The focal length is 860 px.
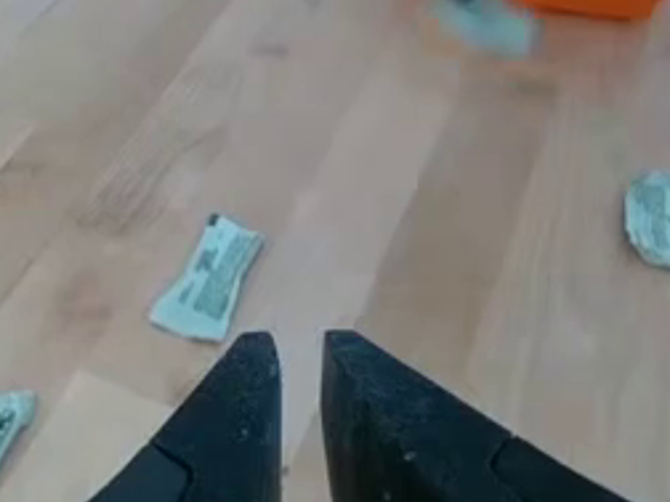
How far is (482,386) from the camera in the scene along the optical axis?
35.2cm

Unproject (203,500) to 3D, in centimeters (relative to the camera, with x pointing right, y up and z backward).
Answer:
(-1.0, -1.9, -6.4)

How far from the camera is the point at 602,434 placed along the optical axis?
34.4cm

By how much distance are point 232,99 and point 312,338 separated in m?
0.149

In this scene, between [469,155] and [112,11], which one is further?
[112,11]

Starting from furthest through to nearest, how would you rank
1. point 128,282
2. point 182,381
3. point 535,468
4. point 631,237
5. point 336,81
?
1. point 336,81
2. point 631,237
3. point 128,282
4. point 182,381
5. point 535,468

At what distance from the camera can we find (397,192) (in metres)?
0.412

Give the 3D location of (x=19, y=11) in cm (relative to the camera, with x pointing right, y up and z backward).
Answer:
(-18.4, 14.0, -47.7)

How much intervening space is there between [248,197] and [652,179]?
0.190m

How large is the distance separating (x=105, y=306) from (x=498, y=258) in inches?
6.80

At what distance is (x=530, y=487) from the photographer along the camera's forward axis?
0.227 feet

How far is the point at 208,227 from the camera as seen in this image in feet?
1.270

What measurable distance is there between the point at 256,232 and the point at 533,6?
0.222 meters

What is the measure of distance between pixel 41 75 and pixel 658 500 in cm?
34.8

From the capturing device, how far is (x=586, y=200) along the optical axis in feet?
1.371

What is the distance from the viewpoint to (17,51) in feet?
1.498

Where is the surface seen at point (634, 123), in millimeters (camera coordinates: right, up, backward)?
(147, 65, -453)

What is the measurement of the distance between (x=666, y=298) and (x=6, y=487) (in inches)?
10.95

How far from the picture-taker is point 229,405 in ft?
0.272

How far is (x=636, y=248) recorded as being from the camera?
1.313 ft

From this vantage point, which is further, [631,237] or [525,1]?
[525,1]

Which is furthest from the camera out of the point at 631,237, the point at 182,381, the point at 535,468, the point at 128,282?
the point at 631,237

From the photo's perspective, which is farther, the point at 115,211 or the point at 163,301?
the point at 115,211
